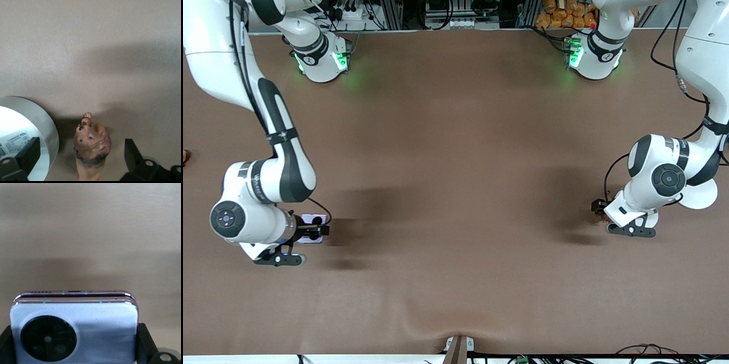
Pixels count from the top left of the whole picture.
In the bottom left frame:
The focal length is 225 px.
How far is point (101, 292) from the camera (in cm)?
13.2
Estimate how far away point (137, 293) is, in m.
0.238
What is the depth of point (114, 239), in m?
0.225
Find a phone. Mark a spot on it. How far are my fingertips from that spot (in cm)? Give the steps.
Where the fingertips would meet: at (76, 330), depth ≈ 16.4 cm
Phone: at (73, 341), depth ≈ 12.5 cm
Ahead = object depth - fingertip depth = 12.5 - 16.4 = -3.9 cm
Right of the fingertips ≈ 0.1 cm
Down from the fingertips ≈ -0.8 cm
Distance = √(ahead² + right² + down²) = √((-3.9)² + 0.1² + (-0.8)²) = 4.0 cm
